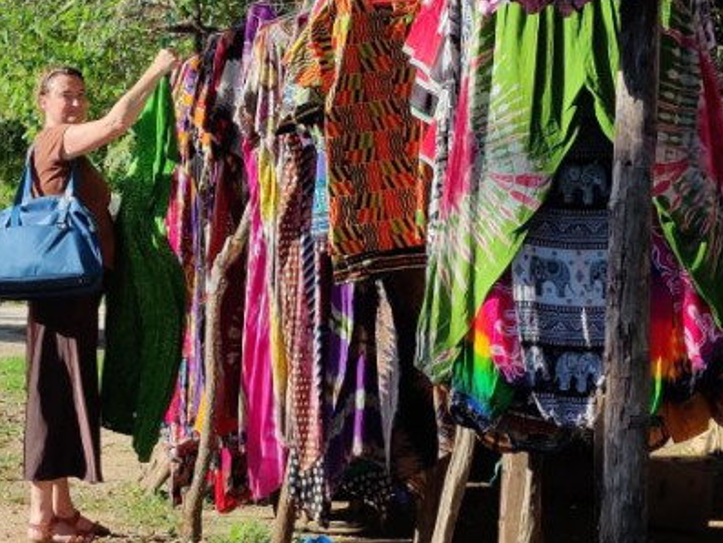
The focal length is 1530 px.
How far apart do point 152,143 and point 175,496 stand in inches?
79.1

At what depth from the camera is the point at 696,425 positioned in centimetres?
422

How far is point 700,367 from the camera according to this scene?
3.92 m

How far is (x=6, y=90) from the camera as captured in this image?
15.7 metres

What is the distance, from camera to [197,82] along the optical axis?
275 inches

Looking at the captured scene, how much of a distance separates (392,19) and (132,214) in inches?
88.6

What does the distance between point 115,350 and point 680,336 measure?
3937 millimetres

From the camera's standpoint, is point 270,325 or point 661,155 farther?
point 270,325

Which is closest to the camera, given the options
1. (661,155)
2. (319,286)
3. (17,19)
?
(661,155)

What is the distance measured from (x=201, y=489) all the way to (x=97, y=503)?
180cm

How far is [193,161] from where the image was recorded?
742 centimetres

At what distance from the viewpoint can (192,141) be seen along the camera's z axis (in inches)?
292

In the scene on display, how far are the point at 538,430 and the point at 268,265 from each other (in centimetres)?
243

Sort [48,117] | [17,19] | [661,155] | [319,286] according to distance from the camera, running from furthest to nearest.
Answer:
[17,19] > [48,117] > [319,286] > [661,155]

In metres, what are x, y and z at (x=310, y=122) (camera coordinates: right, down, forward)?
(-0.19, -0.55, 5.59)

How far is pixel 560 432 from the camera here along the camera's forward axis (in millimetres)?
4042

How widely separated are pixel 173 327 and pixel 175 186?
0.91 m

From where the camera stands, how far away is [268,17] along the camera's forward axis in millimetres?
6605

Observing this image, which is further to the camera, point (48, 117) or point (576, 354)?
point (48, 117)

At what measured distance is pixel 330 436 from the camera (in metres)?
5.86

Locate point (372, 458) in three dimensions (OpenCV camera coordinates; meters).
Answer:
(0.04, 0.71, 5.90)

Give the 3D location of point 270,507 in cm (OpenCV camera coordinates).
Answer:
(-50, 130, 854)

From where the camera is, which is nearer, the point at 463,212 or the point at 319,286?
the point at 463,212
